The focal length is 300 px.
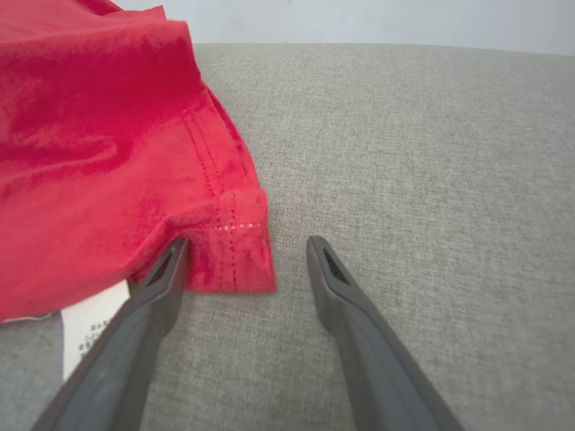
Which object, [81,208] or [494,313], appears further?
[81,208]

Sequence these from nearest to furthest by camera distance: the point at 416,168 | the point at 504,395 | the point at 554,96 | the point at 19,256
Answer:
the point at 504,395 < the point at 19,256 < the point at 416,168 < the point at 554,96

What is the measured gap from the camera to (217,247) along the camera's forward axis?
0.330 ft

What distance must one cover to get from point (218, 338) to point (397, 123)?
0.466 ft

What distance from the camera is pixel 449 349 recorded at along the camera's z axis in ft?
0.294

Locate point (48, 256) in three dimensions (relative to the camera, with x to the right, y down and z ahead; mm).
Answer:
(-94, 16, 103)

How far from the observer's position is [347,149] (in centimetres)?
15.1

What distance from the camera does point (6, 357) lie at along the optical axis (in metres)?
0.089

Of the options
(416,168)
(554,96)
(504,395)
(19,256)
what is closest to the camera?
(504,395)

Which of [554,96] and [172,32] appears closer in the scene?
[172,32]

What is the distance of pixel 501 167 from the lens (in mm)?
141

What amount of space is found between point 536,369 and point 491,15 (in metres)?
0.481

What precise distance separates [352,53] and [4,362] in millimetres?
281

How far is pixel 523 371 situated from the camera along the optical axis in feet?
0.281

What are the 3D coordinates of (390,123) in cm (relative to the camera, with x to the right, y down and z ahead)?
(5.4, -4.9, 16.7)

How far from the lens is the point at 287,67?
0.227 m

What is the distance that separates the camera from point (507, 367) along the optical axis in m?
0.086

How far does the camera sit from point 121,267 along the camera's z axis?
0.101 meters

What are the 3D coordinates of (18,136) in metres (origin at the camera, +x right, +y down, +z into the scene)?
(-0.126, -0.038, 0.125)

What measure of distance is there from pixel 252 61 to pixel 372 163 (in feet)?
0.510

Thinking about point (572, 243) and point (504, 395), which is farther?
point (572, 243)

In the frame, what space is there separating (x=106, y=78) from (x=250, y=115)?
7.7 cm

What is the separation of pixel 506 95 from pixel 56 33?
0.778ft
